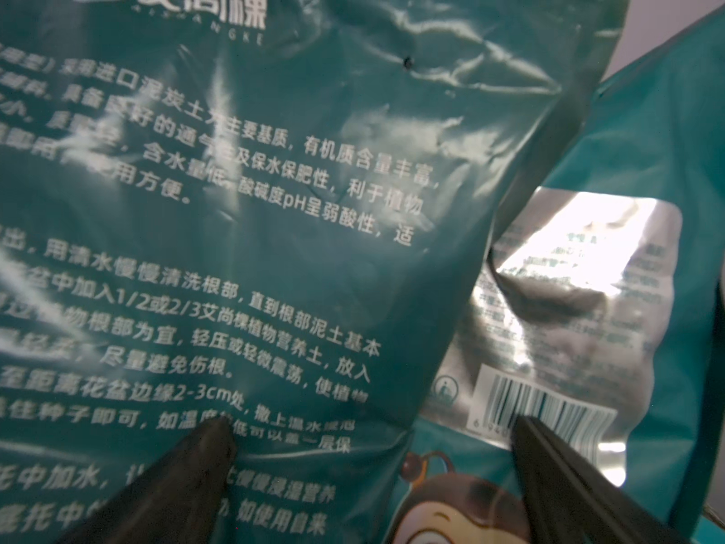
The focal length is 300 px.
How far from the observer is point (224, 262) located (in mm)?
88

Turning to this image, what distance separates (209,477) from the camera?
89mm

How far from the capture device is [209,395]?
0.301 feet

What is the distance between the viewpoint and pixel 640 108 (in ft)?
0.31

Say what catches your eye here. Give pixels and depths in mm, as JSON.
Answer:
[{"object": "lighter teal bag", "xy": [684, 187], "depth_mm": 90}]

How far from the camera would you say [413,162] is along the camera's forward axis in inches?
3.21

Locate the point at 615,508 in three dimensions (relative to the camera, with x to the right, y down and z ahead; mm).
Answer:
(53, 46, 64)

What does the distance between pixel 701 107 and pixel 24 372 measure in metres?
0.20

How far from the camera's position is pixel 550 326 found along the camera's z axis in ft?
0.32

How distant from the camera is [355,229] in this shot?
0.276 feet

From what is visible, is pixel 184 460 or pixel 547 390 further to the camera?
pixel 547 390

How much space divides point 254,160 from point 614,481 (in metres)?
0.15

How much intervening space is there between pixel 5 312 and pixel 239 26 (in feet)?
0.33

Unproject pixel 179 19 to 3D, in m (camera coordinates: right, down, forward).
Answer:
(-0.057, -0.073, 0.093)

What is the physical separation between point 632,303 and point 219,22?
5.87 inches

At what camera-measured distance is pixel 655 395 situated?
0.318ft
